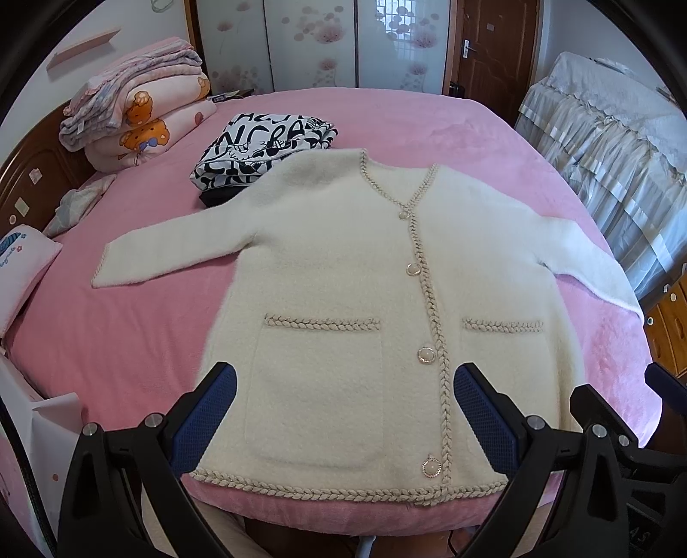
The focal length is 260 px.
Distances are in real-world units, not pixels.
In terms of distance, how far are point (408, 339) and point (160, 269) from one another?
43.5cm

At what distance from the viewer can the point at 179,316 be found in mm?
351

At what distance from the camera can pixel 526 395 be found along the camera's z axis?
0.850 feet

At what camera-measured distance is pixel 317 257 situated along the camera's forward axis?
0.394m

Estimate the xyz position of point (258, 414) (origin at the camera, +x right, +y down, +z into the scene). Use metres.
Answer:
(-0.095, 0.139, 0.267)

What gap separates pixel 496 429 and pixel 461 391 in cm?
3.2

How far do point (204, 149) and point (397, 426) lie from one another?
1.009 meters

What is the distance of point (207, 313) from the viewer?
353mm

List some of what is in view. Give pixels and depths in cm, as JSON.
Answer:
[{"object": "cardigan", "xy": [387, 301], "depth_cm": 34.8}]

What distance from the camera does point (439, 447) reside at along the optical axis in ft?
0.768

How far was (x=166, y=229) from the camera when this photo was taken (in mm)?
468

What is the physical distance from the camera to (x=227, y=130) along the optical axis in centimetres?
55.6

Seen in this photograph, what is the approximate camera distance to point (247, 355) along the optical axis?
310 millimetres

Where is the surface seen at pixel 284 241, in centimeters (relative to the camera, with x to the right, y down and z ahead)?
(-9.1, -8.0, 41.1)

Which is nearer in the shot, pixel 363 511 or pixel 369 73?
pixel 363 511

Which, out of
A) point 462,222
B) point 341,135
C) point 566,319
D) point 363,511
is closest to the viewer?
point 363,511

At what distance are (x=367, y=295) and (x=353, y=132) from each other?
635 millimetres

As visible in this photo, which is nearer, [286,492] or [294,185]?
[286,492]
